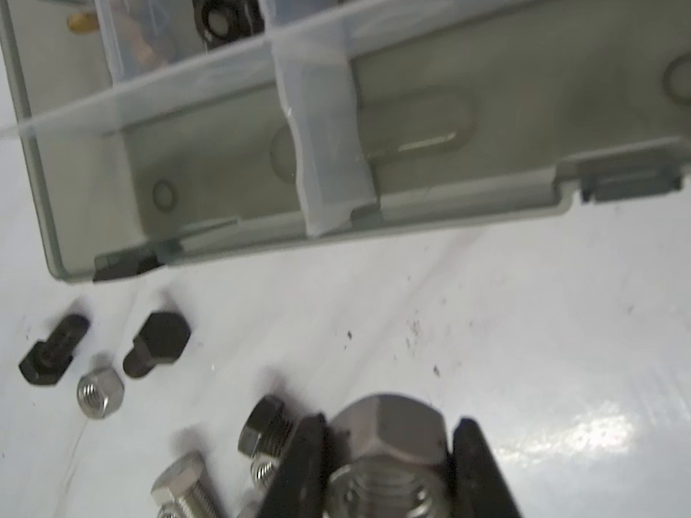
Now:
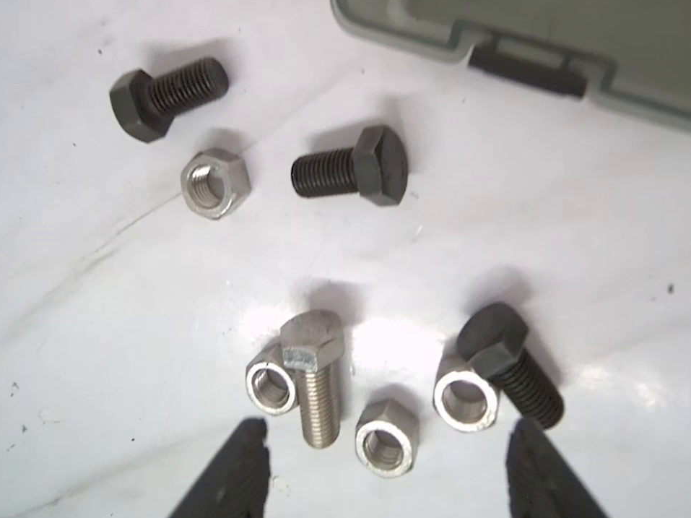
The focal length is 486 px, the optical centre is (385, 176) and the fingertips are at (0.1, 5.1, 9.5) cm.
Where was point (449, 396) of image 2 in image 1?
[263, 479]
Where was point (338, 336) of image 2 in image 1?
[193, 468]
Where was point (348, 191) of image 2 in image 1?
[152, 364]
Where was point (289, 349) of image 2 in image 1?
[161, 494]
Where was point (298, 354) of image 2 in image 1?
[166, 495]
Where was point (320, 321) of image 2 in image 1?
[181, 462]
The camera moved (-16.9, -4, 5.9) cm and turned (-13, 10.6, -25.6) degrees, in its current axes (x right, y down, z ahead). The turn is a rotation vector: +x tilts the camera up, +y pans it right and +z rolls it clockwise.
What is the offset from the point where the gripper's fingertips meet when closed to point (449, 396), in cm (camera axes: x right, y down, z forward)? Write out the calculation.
In image 1: (263, 479)
Lens distortion: small
Corrected for the turn = (263, 479) rotated by (13, -10.6, 25.6) degrees = (83, 267)
Shift in x = 83 - 449 = -366 px
Pixels from centre = 83 - 385 = -302 px
Depth = (focal length * move right - pixels from centre * move ahead) / shift = (486 * (-16.9) - (-302) * 5.9) / (-366) = (-8213.4 - (-1781.8)) / (-366) = -6431.6 / (-366) = 17.6 cm
Right of the camera: about 2.3 cm
Down from the camera: about 7.5 cm
From the fingertips = (right, down, depth) - fingertips = (2.3, 7.5, 17.6) - (0.1, 5.1, 9.5) = (2.2, 2.4, 8.1) cm
If I closed now, would that point be between the fingertips? no
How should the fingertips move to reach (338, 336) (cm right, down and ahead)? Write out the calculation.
In image 1: (193, 468)
Lens distortion: small
Corrected for the turn = (193, 468) rotated by (13, -10.6, 25.6) degrees = (14, 231)
Shift in x = 14 - 338 = -324 px
Pixels from centre = 14 - 385 = -371 px
Depth = (focal length * move right - pixels from centre * move ahead) / shift = (486 * (-16.9) - (-371) * 5.9) / (-324) = (-8213.4 - (-2188.9)) / (-324) = -6024.5 / (-324) = 18.6 cm
Right of the camera: about -1.8 cm
Down from the camera: about 5.7 cm
From the fingertips = (right, down, depth) - fingertips = (-1.8, 5.7, 18.6) - (0.1, 5.1, 9.5) = (-1.9, 0.6, 9.1) cm
If I closed now, would that point be between the fingertips? no
